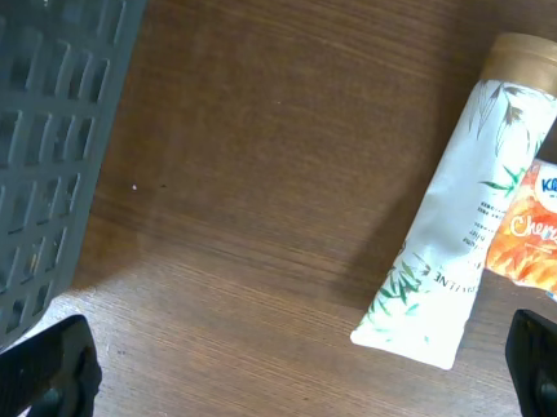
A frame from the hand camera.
[request] How far ahead of the fingertips, along the gripper's axis, is the smooth brown-capped tube near (471, 214)?
Options: 9.8 centimetres | 14.3 centimetres
[reply] 14.3 centimetres
[request] I need to line up with the smooth brown-capped tube near (471, 214). How far sideways?
Options: left by 9.9 centimetres | right by 9.9 centimetres
[reply] right by 9.9 centimetres
